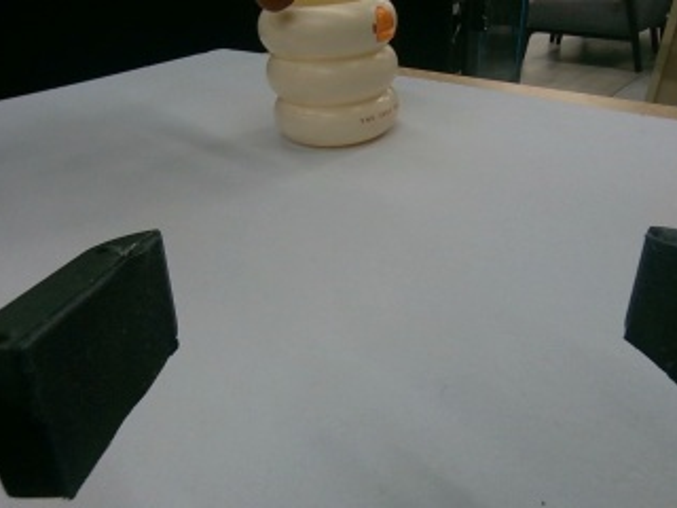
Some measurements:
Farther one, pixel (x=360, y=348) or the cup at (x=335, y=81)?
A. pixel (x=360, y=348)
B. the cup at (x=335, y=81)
B. the cup at (x=335, y=81)
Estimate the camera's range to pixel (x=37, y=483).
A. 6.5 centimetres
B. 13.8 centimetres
A. 6.5 centimetres
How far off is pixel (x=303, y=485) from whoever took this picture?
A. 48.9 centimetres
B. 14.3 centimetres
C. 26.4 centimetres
B. 14.3 centimetres
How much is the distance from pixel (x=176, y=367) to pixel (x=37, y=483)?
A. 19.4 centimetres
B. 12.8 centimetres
B. 12.8 centimetres
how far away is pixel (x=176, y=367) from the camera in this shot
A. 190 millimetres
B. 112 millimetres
A. 190 millimetres
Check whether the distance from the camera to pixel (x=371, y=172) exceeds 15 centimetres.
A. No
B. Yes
B. Yes
